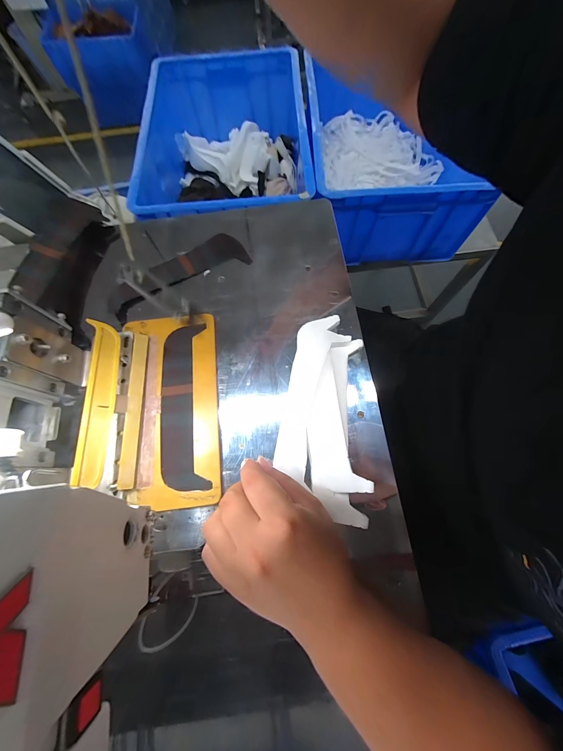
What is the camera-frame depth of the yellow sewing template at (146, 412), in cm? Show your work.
Edge pixels: (159, 317), (157, 511)
Actual size parallel to the image plane ≈ 21.6 cm
Size in pixels = √((159 - 157)² + (511 - 317)²) = 194 px
Focal length ≈ 270 px
Depth = focal length × actual size / size in pixels = 270 × 21.6 / 194 = 30.1 cm
